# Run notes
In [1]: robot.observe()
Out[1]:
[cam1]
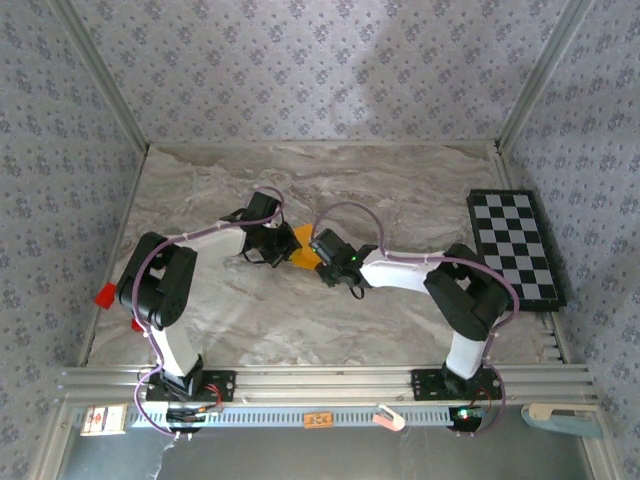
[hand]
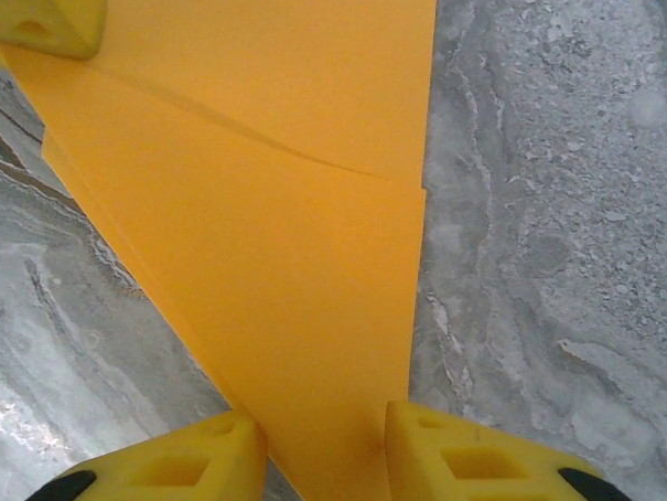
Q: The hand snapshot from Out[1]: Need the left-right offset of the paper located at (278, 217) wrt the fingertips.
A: left by 1.1 cm
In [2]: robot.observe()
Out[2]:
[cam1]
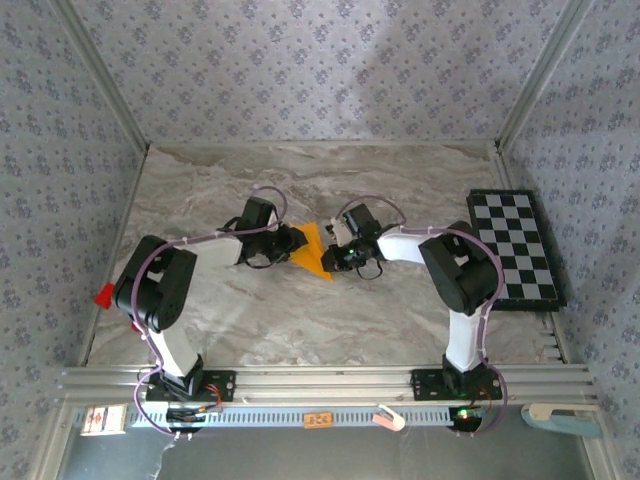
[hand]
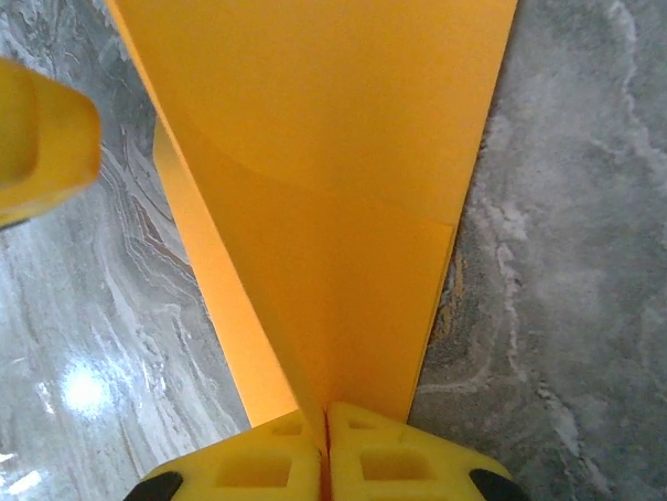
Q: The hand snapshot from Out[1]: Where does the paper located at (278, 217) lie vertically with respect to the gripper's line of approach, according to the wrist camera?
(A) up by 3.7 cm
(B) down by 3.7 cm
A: A
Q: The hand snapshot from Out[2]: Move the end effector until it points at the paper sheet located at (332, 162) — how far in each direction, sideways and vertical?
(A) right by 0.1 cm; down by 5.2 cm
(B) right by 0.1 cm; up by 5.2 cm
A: B
